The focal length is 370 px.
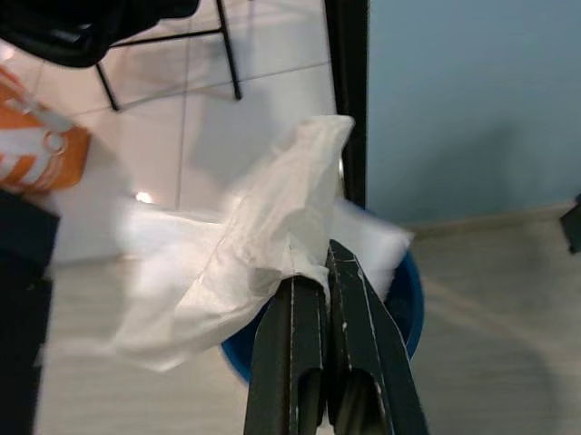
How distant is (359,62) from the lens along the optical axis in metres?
0.349

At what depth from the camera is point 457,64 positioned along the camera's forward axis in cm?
35.8

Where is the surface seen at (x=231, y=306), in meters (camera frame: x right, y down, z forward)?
(-0.014, 0.022, 0.087)

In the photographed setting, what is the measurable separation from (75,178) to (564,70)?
1086 millimetres

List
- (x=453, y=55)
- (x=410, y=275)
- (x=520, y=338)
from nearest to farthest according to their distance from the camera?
1. (x=453, y=55)
2. (x=410, y=275)
3. (x=520, y=338)

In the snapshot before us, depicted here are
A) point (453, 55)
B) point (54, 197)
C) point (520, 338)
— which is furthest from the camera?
point (54, 197)

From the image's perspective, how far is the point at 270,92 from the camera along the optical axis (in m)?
1.028

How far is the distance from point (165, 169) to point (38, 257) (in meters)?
0.375

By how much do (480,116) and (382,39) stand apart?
190 mm

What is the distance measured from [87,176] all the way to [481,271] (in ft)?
3.456

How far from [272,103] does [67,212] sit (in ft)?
2.071

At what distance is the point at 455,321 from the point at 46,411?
94.4 centimetres

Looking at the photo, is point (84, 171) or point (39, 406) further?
point (84, 171)

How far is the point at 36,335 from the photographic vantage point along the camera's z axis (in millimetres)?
851

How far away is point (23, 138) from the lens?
0.859 m

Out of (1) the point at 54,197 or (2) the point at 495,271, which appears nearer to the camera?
(2) the point at 495,271

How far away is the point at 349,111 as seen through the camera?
0.419 meters

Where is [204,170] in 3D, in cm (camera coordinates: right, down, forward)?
(-23.0, -11.8, 97.0)

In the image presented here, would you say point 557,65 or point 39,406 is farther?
point 39,406

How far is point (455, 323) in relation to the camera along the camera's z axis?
82.1 centimetres

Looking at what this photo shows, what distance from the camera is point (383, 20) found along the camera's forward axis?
1.003 feet

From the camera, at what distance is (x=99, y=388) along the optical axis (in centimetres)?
83.1

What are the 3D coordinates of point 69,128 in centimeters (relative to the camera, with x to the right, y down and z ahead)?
(-59.7, -23.4, 98.2)
